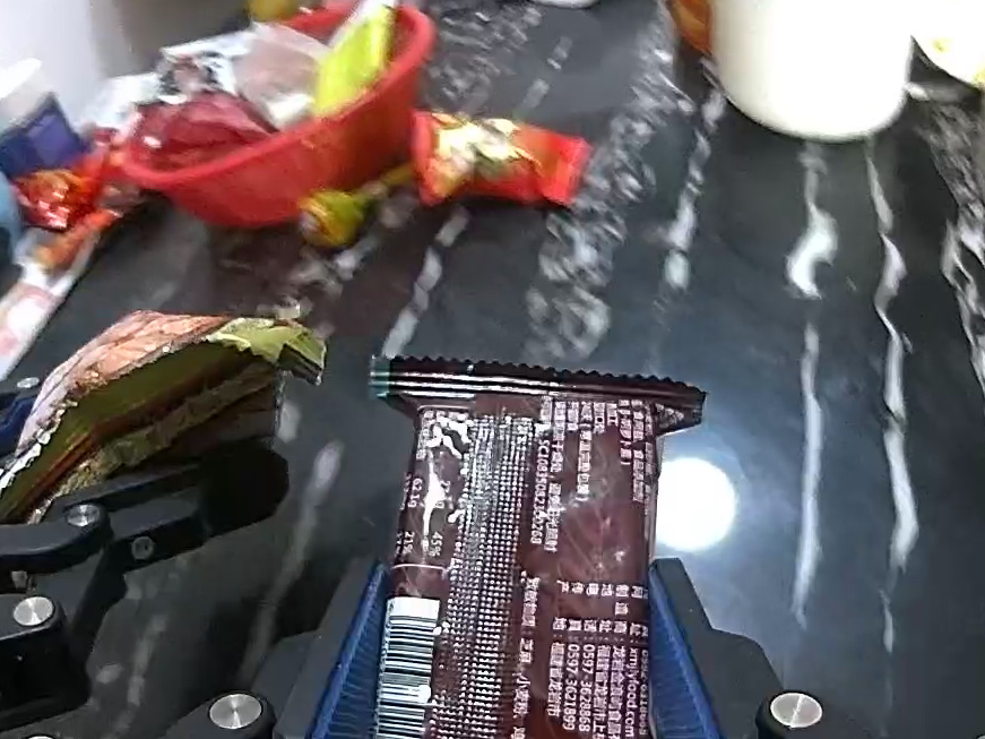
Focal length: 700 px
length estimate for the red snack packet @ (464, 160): 8 centimeters
